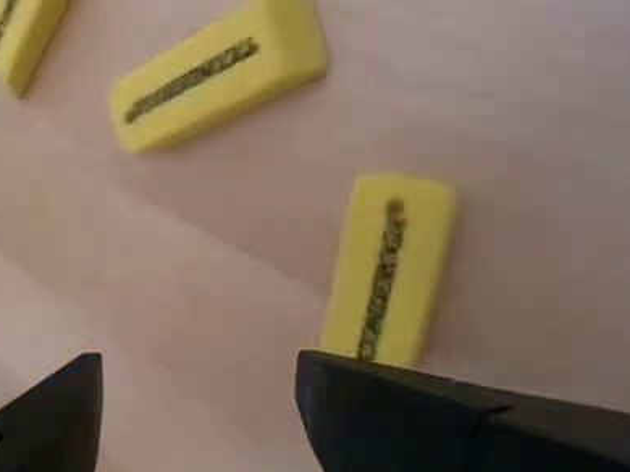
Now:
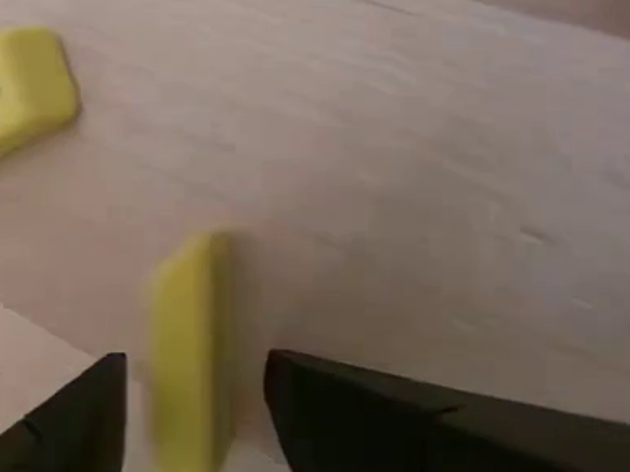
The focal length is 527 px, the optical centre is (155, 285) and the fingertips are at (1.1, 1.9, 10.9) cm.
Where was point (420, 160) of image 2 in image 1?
out of view
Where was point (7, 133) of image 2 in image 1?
[264, 85]
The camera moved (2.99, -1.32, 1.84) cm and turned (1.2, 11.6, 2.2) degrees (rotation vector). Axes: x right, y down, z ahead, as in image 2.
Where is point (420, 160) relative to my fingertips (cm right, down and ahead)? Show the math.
Same point in image 1: out of view, so can't triangulate
Depth ≈ 9.1 cm
Right of the camera = (x - centre x) * depth / focal length = (420 - 155) * 9.1 / 527 = 4.6 cm
Down from the camera = (y - centre y) * depth / focal length = (160 - 285) * 9.1 / 527 = -2.2 cm
From the fingertips = (right, down, depth) - fingertips = (4.6, -2.2, 9.1) - (1.1, 1.9, 10.9) = (3.5, -4.1, -1.8) cm
Between the fingers? no
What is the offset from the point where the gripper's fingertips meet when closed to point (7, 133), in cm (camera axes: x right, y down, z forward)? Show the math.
Same point in image 1: (264, 85)
Lens distortion: small
With the camera's turn undone = (264, 85) rotated by (-1.2, -11.6, -2.2) degrees = (148, 99)
Shift in x = 148 - 7 = 141 px
Pixels from centre = 148 - 155 = -7 px
Depth = (focal length * move right - pixels from centre * move ahead) / shift = (527 * 2.99 - (-7) * 1.84) / 141 = (1575.73 - (-12.88)) / 141 = 1588.61 / 141 = 11.3 cm
Right of the camera = (x - centre x) * depth / focal length = (7 - 155) * 11.3 / 527 = -3.2 cm
Down from the camera = (y - centre y) * depth / focal length = (133 - 285) * 11.3 / 527 = -3.3 cm
From the fingertips = (right, down, depth) - fingertips = (-3.2, -3.3, 11.3) - (1.1, 1.9, 10.9) = (-4.3, -5.2, 0.4) cm
Between the fingers? no
